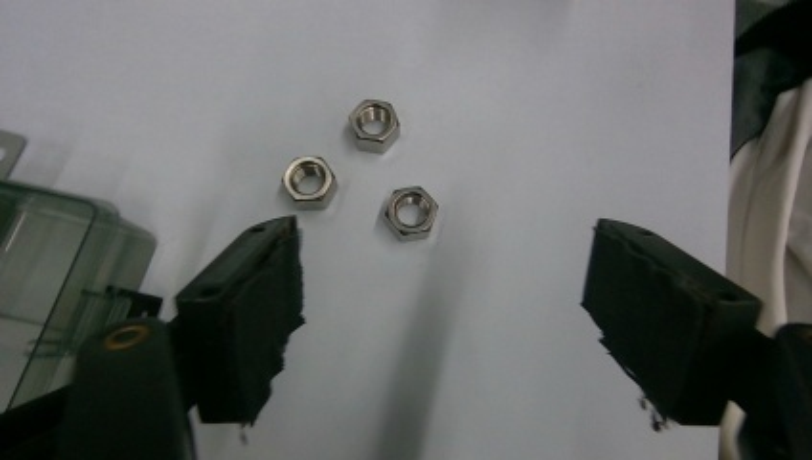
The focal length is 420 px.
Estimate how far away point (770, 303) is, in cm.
19.9
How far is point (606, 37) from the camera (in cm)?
21.6
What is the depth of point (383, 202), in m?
0.188
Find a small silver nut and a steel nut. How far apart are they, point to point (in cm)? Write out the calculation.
Small silver nut: at (374, 112), depth: about 19.4 cm
Steel nut: at (309, 179), depth: about 18.9 cm
Offset across the image: about 4.3 cm
Depth offset = 19.4 - 18.9 = 0.5 cm
Straight-line distance = sqrt(offset across the image^2 + depth offset^2) = sqrt(4.3^2 + 0.5^2) = 4.3 cm
